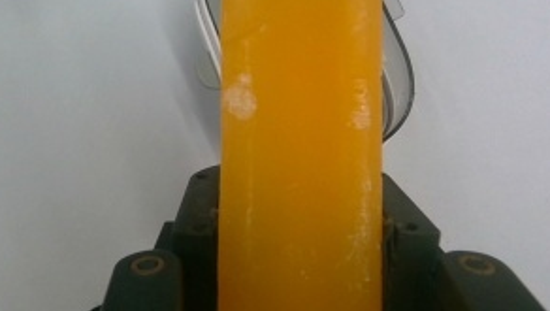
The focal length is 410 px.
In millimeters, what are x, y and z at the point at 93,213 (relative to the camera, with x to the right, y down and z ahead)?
(-100, 32, 217)

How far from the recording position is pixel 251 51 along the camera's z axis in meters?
0.08

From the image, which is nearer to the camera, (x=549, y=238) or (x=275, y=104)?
(x=275, y=104)

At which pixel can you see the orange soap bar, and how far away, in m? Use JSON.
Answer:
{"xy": [300, 166], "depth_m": 0.075}

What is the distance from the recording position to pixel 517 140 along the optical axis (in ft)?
0.87

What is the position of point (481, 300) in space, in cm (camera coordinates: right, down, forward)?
(3.1, 2.2, 6.3)

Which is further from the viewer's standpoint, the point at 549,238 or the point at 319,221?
the point at 549,238

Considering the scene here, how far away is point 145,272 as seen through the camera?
0.225ft

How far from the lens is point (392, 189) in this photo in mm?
94

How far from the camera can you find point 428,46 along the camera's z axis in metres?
0.27

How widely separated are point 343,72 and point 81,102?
19.8 cm

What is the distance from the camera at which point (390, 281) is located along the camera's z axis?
0.08 meters

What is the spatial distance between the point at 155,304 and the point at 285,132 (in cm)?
3.7

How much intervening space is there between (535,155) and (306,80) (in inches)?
9.65

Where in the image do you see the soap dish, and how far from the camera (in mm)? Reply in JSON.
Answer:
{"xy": [398, 68], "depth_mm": 185}

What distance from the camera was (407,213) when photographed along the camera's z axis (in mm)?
84

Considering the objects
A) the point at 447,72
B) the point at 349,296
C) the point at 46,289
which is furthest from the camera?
the point at 447,72

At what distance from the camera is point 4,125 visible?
0.22 m

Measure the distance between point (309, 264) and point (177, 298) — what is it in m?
0.02
